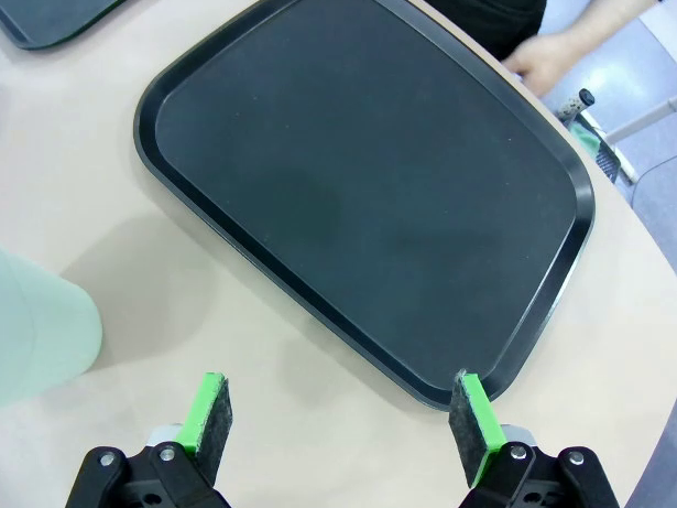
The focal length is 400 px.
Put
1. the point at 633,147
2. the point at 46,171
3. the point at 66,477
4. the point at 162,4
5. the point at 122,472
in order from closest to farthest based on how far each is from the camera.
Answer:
the point at 122,472 < the point at 66,477 < the point at 46,171 < the point at 162,4 < the point at 633,147

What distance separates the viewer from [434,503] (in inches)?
9.87

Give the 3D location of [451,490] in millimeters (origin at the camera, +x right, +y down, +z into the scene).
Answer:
(86, 179, 255)

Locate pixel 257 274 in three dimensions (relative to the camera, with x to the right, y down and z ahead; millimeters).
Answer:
(-54, 14, 257)

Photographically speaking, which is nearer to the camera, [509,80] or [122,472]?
[122,472]

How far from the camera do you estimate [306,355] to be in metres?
0.25

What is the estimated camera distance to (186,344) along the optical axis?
240 mm

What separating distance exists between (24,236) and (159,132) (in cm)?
12.9

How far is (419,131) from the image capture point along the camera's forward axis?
29.6 cm

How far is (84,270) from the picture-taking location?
23.3 cm

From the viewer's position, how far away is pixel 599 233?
1.058 ft

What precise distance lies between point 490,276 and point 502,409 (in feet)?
0.35

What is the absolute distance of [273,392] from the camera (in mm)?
245

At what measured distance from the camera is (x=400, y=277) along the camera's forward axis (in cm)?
27.3

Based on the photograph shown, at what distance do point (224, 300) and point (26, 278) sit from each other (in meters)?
0.13

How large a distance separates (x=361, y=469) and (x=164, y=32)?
0.37 meters

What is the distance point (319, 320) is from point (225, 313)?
0.06 metres

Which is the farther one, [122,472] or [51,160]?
[51,160]

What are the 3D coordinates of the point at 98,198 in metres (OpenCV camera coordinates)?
(-0.170, -0.040, 0.243)

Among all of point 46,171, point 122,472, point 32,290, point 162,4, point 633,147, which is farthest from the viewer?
point 633,147

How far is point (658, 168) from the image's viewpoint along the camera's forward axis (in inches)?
61.70

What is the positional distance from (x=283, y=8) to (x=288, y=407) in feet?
1.03
